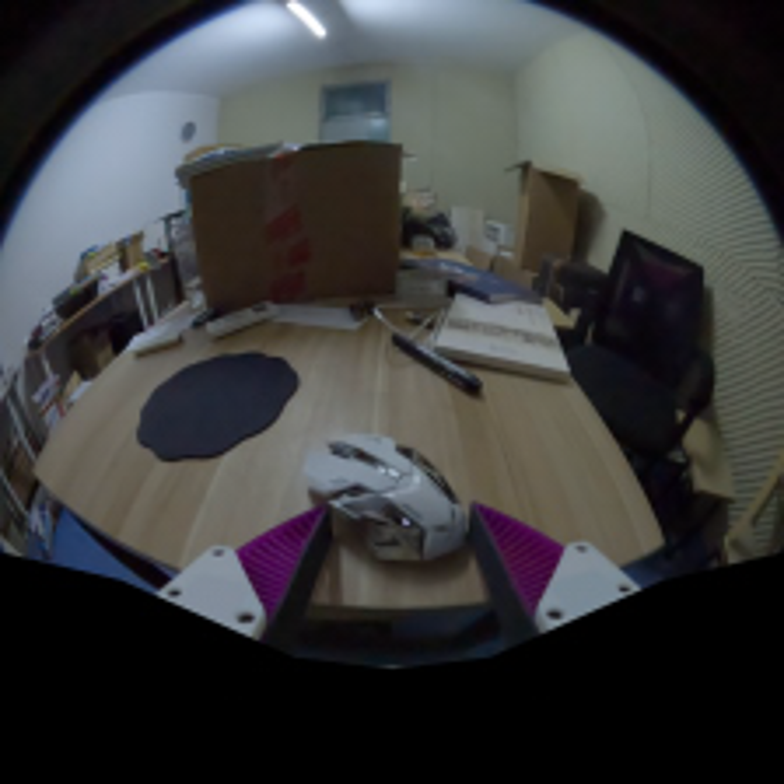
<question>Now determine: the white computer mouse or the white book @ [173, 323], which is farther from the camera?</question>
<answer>white book</answer>
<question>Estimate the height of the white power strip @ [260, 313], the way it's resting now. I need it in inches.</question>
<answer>0.6</answer>
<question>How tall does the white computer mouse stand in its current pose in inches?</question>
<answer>1.7</answer>
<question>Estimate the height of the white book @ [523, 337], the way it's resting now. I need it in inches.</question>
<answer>0.7</answer>
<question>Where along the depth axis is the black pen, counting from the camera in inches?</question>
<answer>12.7</answer>
